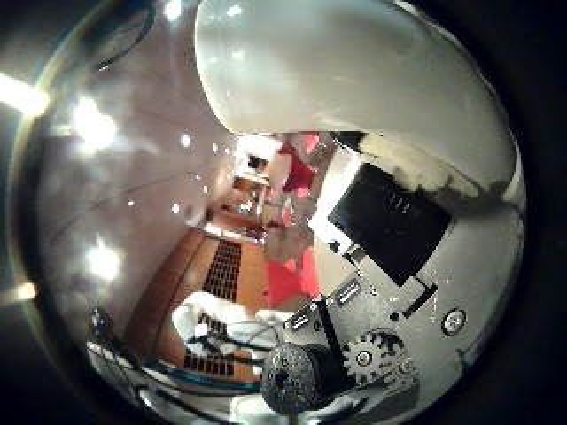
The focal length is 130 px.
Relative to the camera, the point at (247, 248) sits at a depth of 4.73m.
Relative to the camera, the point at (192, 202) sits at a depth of 3.92m.
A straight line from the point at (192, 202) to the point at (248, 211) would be 2.72m long.
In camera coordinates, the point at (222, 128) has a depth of 3.97m.
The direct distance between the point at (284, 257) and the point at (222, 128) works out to 4.56m.
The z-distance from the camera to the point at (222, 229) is 5.42m.
